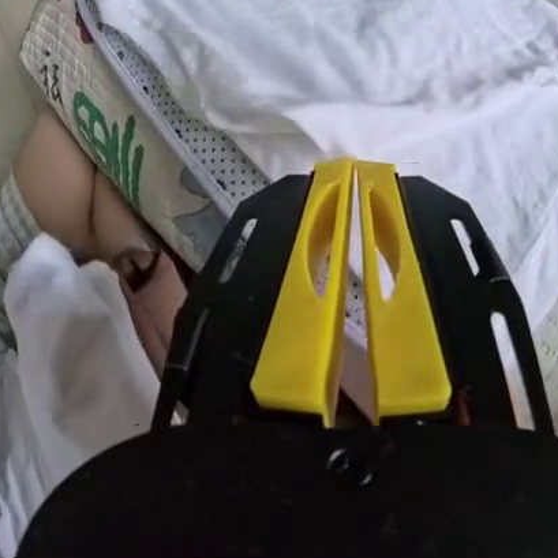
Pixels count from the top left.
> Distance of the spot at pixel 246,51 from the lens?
It's about 29.2 centimeters away.
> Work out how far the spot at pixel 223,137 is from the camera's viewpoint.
The depth is 29.1 centimeters.
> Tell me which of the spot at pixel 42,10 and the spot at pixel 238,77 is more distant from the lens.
Probably the spot at pixel 42,10.
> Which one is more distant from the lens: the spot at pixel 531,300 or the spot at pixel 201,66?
I think the spot at pixel 201,66.
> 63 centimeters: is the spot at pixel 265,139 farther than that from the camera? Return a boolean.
False
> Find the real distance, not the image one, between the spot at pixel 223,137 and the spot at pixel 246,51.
My estimate is 8.3 centimeters.
